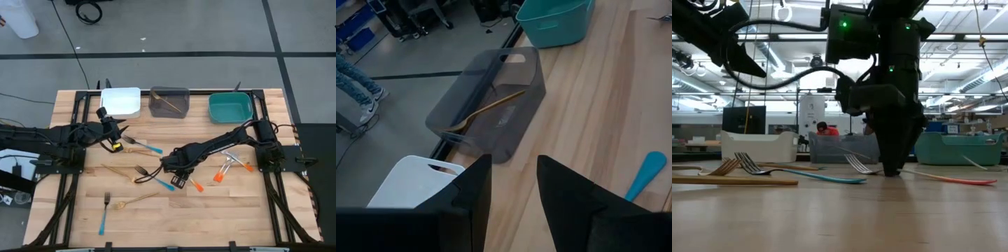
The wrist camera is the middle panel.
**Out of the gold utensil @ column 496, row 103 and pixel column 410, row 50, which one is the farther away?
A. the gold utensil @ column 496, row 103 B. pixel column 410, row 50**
B

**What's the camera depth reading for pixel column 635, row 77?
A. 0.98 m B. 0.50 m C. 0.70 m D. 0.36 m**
D

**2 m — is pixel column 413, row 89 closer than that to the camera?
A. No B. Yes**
A

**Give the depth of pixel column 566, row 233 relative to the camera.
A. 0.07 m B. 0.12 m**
A

